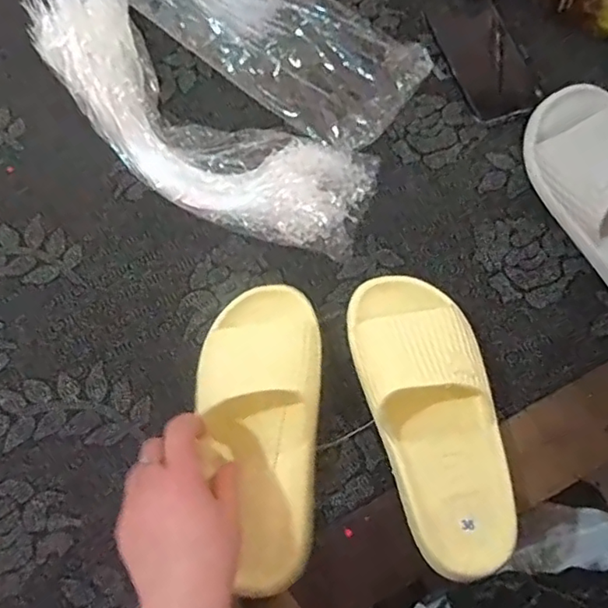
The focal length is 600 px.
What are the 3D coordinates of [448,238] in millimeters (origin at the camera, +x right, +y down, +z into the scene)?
(136, -61, 565)

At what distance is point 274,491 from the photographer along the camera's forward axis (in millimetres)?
463

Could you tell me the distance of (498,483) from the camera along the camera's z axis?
1.523 ft

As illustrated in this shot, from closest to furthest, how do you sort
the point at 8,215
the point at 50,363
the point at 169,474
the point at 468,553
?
the point at 169,474
the point at 468,553
the point at 50,363
the point at 8,215

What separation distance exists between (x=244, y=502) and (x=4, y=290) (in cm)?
30.1

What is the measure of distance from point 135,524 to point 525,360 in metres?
0.34

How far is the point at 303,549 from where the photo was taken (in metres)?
0.45

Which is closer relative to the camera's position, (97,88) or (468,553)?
(468,553)

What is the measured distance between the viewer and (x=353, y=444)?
496 millimetres

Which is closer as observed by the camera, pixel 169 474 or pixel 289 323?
pixel 169 474

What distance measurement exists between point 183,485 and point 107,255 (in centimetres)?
25.8

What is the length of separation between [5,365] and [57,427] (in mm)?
77

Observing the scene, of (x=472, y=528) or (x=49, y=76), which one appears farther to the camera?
(x=49, y=76)

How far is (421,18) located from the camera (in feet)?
2.13

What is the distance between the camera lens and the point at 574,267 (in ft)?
1.78

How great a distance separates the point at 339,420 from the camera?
50.0 centimetres

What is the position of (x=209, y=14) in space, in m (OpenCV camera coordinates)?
(-0.104, -0.319, 0.663)

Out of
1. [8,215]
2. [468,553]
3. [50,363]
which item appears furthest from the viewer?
[8,215]

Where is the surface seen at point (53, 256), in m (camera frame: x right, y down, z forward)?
(-0.237, -0.045, 0.569)

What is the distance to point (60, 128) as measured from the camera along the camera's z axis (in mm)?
620

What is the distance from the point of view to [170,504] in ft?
1.30

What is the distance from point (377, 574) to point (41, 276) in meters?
0.42

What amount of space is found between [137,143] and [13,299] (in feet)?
0.61
